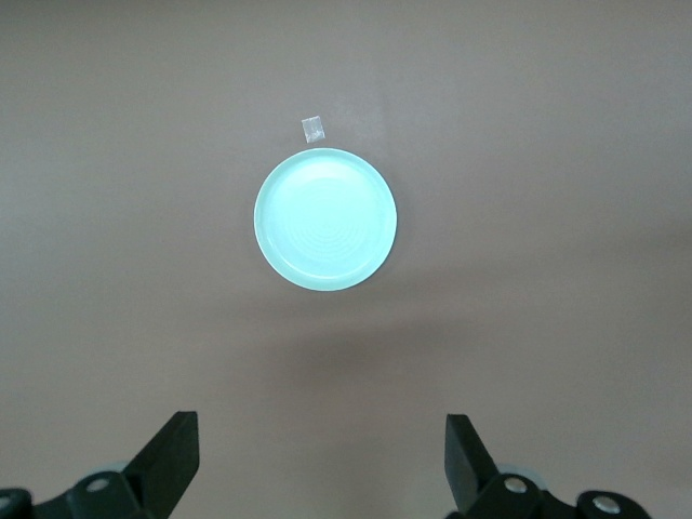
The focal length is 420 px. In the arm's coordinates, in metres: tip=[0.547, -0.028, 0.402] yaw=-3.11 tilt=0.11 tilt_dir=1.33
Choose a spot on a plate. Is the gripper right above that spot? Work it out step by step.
Plate: at (325, 210)
Going straight down, the gripper lands at: (349, 255)
Offset right in the picture ≈ -0.029 m
Offset up in the picture ≈ 0.058 m
Picture right, in the arm's axes = (cos(yaw), sin(yaw)) = (cos(-3.11), sin(-3.11)) = (-1.000, -0.032)
Picture up, in the arm's axes = (-sin(yaw), cos(yaw)) = (0.032, -1.000)
Move = offset right × picture right + offset up × picture up = -0.029 × (-1.000, -0.032) + 0.058 × (0.032, -1.000) = (0.031, -0.057) m
Goal = tip + move = (0.547, -0.028) + (0.031, -0.057) = (0.578, -0.085) m
Length of the move = √(0.031² + (-0.057)²) = 0.065 m
Lined up (within 0.02 m)? 0.065 ≥ 0.02, so no
